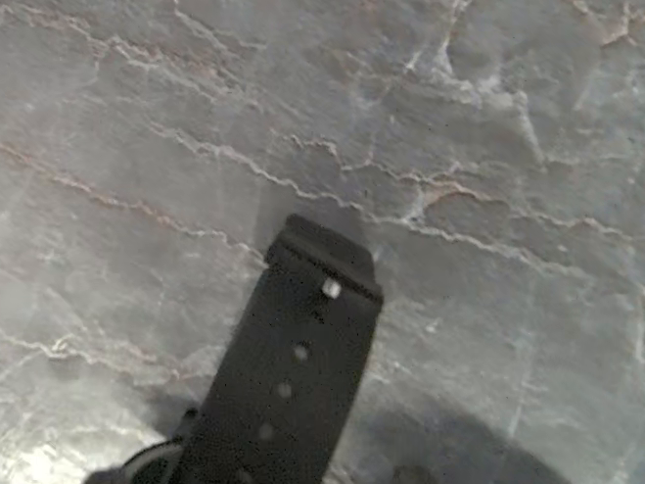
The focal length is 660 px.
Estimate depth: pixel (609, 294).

~15.7 centimetres

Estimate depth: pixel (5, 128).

~14.6 centimetres

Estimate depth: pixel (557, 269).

~15.6 centimetres

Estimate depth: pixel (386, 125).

~15.0 centimetres

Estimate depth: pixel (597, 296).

~15.7 centimetres

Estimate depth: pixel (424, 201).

~15.3 centimetres

